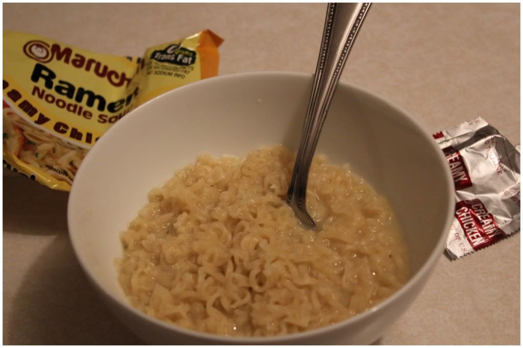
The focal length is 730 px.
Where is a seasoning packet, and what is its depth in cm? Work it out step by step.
Pixel: (481, 185)
Edge pixels: (479, 117), (483, 247)
Apparent size = √((483 - 479)² + (247 - 117)²) = 130 px
Physical size ≈ 6.0 cm
Distance from the camera = focal length · physical size / apparent size = 730 · 6.0 / 130 = 33.7 cm
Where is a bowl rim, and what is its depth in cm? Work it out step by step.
Pixel: (287, 337)
Edge pixels: (69, 230), (451, 214)
Apparent size = √((451 - 69)² + (230 - 214)²) = 382 px
Physical size ≈ 13.3 cm
Distance from the camera = focal length · physical size / apparent size = 730 · 13.3 / 382 = 25.4 cm
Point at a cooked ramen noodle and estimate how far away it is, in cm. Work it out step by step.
Pixel: (260, 248)
Edge pixels: (125, 252), (403, 244)
Apparent size = √((403 - 125)² + (252 - 244)²) = 278 px
Physical size ≈ 11.1 cm
Distance from the camera = focal length · physical size / apparent size = 730 · 11.1 / 278 = 29.1 cm
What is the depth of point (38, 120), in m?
0.351
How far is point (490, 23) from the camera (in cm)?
43.9
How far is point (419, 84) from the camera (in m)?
0.404
